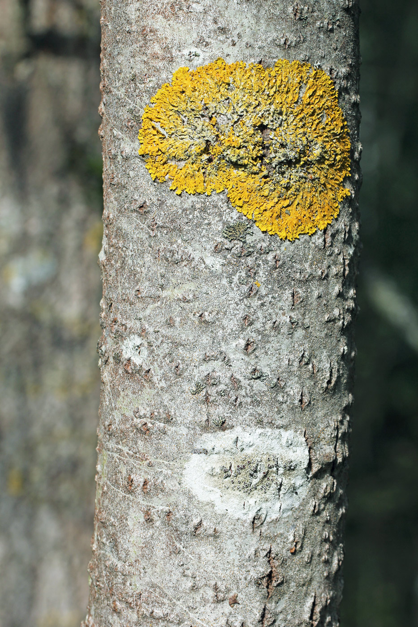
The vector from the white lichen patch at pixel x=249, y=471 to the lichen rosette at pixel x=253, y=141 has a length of 12.0 cm.
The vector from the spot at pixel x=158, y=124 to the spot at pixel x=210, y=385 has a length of 9.7 cm.
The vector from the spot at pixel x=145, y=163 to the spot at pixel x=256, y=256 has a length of 5.4 cm.
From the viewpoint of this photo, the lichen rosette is 26.7 cm away.
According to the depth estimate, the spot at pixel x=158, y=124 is 27.2 cm from the camera.
